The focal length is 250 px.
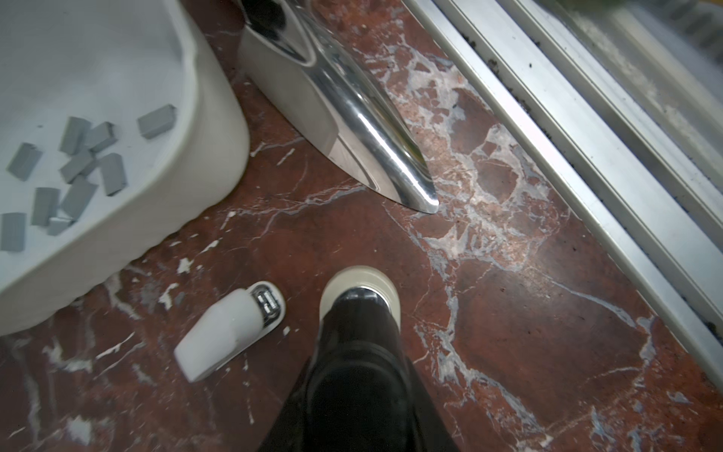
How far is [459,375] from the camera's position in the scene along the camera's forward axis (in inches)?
5.71

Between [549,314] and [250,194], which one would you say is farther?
[250,194]

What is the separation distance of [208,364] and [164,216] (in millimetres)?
78

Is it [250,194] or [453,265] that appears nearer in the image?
[453,265]

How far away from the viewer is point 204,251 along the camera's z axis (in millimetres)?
173

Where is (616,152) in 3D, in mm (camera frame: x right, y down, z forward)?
(147, -39, 146)

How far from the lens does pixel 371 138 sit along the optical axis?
0.158 m

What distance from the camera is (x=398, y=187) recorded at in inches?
6.20

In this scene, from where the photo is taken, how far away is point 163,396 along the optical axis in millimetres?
167

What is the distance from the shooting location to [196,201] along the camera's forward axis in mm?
149

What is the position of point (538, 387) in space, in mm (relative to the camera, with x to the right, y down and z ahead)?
(98, 84, 140)

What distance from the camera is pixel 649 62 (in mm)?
145

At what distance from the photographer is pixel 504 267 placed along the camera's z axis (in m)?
0.148

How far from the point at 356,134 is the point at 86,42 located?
20.2 centimetres

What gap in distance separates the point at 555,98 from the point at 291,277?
0.632 feet

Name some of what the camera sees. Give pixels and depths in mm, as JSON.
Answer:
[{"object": "chrome top cover", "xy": [351, 117], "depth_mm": 157}]

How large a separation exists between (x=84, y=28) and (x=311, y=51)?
0.535 feet
